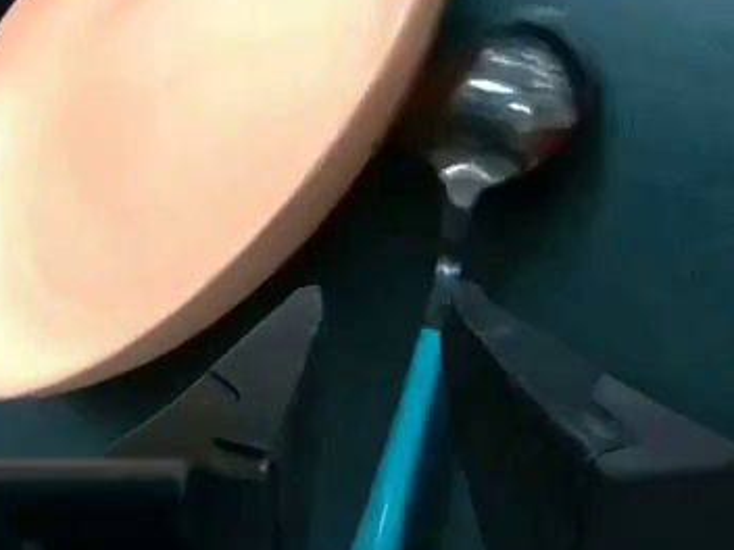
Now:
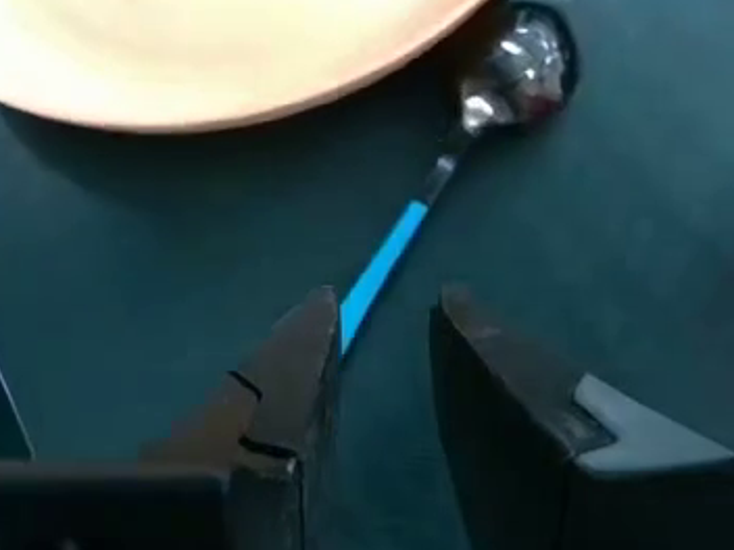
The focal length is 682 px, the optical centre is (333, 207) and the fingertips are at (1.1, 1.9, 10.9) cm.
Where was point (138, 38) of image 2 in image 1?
[124, 271]
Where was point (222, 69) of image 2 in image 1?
[189, 260]
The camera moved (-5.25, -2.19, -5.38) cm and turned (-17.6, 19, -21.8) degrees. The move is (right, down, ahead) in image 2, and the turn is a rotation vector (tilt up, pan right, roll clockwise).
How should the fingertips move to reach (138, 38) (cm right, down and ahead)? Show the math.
Same point in image 1: (124, 271)
Lens distortion: small
With the camera's turn undone = (124, 271) rotated by (17.6, -19, 21.8) degrees = (-141, -99)
Parallax in x = -141 - 138 = -279 px
Pixels from centre = -141 - 333 = -474 px
Depth = (focal length × move right - pixels from centre × move ahead) / parallax = (682 × (-5.25) - (-474) × (-5.38)) / (-279) = (-3580.5 - 2550.12) / (-279) = -6130.62 / (-279) = 22.0 cm
Right of the camera = (x - centre x) × depth / focal length = (138 - 333) × 22.0 / 682 = -6.3 cm
Down from the camera = (y - centre y) × depth / focal length = (38 - 207) × 22.0 / 682 = -5.5 cm
Offset = (right, down, depth) - fingertips = (-6.3, -5.5, 22.0) - (1.1, 1.9, 10.9) = (-7.4, -7.4, 11.1) cm
Is that point where the fingertips would close? no
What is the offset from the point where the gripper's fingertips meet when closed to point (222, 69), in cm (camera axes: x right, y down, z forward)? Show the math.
Same point in image 1: (189, 260)
Lens distortion: small
With the camera's turn undone = (189, 260) rotated by (17.6, -19, 21.8) degrees = (-51, -75)
Parallax in x = -51 - 222 = -273 px
Pixels from centre = -51 - 333 = -384 px
Depth = (focal length × move right - pixels from centre × move ahead) / parallax = (682 × (-5.25) - (-384) × (-5.38)) / (-273) = (-3580.5 - 2065.92) / (-273) = -5646.42 / (-273) = 20.7 cm
Right of the camera = (x - centre x) × depth / focal length = (222 - 333) × 20.7 / 682 = -3.4 cm
Down from the camera = (y - centre y) × depth / focal length = (69 - 207) × 20.7 / 682 = -4.2 cm
Offset = (right, down, depth) - fingertips = (-3.4, -4.2, 20.7) - (1.1, 1.9, 10.9) = (-4.5, -6.1, 9.8) cm
Is that point where the fingertips would close? no
